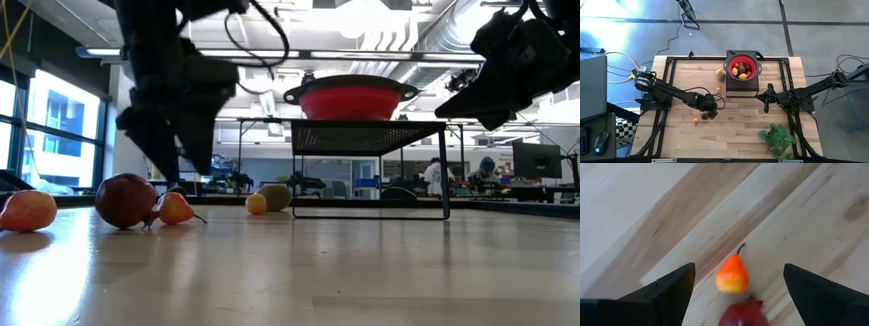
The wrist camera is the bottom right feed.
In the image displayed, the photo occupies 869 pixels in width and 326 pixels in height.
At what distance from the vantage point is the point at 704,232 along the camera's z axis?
14.9cm

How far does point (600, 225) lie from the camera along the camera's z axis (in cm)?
14.0

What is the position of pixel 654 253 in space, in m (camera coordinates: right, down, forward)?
(-0.072, 0.008, 0.147)

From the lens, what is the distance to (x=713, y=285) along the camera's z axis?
0.510 ft

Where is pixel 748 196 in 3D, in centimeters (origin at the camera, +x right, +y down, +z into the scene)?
(2.4, -5.0, 14.9)

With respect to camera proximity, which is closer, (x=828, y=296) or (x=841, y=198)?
(x=828, y=296)

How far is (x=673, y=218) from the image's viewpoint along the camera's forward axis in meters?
0.145

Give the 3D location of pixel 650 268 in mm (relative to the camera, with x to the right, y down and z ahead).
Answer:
(-77, 23, 148)

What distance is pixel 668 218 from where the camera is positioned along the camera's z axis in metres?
0.145

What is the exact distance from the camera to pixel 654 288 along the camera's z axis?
0.066m

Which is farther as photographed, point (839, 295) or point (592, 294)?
point (592, 294)

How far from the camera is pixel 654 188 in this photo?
5.56 inches

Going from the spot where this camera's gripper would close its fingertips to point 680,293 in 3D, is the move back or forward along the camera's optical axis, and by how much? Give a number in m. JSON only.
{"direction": "back", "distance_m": 0.028}

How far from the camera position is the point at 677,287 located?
0.251ft

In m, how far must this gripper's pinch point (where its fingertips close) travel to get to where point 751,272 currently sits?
0.052

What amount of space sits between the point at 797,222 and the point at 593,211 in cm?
20.5

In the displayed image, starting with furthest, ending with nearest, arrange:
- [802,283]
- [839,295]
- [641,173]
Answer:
[641,173] > [802,283] > [839,295]

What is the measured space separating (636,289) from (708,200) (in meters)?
0.117

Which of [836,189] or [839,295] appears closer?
[839,295]

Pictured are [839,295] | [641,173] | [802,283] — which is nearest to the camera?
[839,295]

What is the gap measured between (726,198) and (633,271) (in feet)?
0.391

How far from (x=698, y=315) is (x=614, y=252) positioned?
10.7cm

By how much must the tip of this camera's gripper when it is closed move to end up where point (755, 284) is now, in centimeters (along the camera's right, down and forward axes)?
(2.2, 2.3, 4.9)

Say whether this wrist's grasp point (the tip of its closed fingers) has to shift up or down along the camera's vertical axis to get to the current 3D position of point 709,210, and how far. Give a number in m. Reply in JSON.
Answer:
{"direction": "up", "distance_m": 0.055}

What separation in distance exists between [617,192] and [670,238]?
2.60 inches

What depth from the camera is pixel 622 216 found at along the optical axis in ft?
0.464

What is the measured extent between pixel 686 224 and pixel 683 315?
0.289 feet
